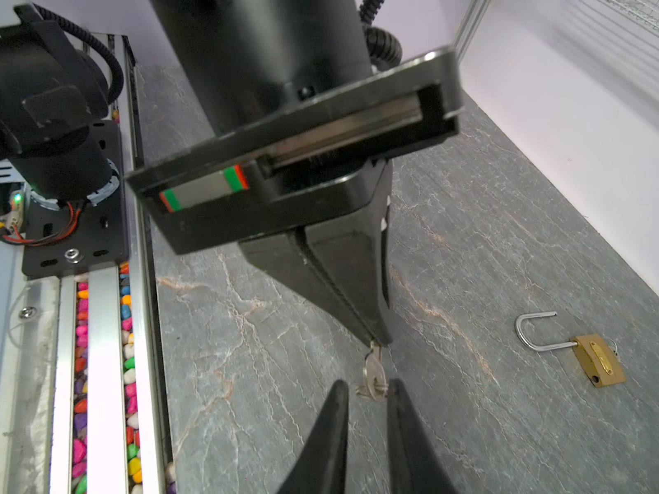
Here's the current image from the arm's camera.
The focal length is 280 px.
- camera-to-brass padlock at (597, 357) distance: 34.9 centimeters
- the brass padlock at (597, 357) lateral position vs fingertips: 29.2 centimeters right
